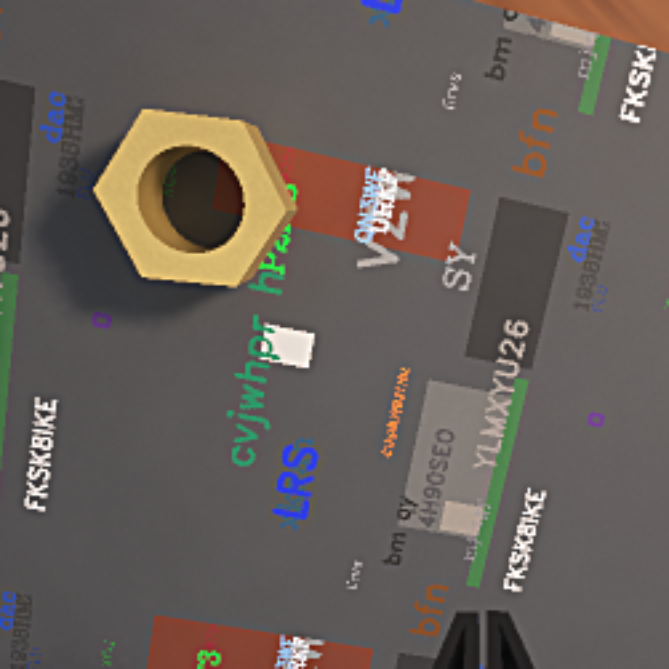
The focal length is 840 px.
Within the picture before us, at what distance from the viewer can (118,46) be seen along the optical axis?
15.3 cm

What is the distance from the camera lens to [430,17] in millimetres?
148

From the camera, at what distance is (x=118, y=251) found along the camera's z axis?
0.16 meters

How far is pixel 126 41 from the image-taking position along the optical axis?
15.3cm

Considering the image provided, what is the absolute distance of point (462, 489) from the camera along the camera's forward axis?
0.16 metres

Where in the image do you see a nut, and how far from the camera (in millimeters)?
[145, 209], 147 millimeters

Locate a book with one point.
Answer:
[305,441]

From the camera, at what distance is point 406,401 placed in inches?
6.23
